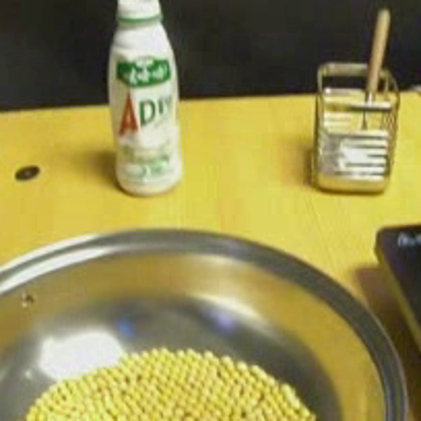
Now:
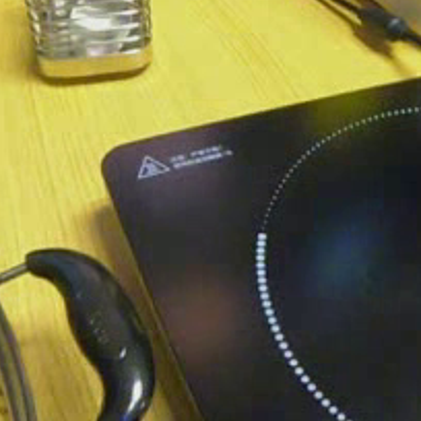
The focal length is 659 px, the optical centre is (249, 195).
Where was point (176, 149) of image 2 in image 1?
[419, 232]
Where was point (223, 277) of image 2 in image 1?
out of view
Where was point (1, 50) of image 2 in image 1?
[283, 163]
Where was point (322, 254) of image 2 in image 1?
out of view
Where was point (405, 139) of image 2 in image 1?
out of view
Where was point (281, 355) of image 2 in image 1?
out of view
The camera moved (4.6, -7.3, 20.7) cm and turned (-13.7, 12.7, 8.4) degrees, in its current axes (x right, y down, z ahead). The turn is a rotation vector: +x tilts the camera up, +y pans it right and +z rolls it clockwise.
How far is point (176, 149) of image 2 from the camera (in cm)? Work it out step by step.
In image 1: (419, 232)
Lens distortion: too large to triangulate
Depth by eye ~ 27.9 cm
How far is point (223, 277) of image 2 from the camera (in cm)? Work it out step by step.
In image 1: out of view, so can't triangulate
Depth by eye ~ 23.4 cm
